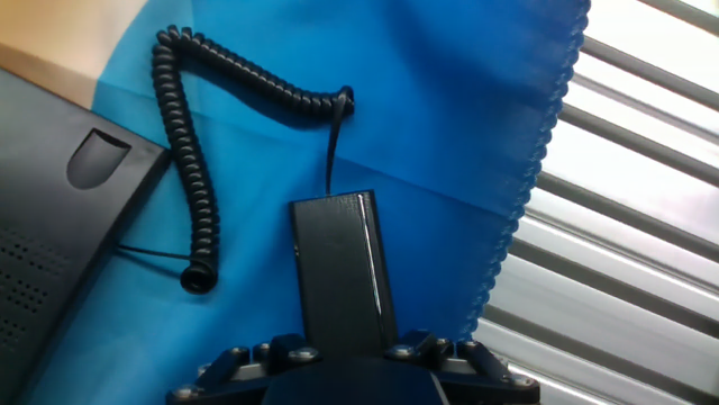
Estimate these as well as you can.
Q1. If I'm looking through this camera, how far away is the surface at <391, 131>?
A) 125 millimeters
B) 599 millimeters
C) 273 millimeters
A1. C

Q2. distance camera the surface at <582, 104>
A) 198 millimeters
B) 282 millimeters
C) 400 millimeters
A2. B

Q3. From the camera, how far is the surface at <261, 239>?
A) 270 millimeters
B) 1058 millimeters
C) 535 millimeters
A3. A

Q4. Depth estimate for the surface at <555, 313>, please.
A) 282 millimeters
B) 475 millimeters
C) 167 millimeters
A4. A

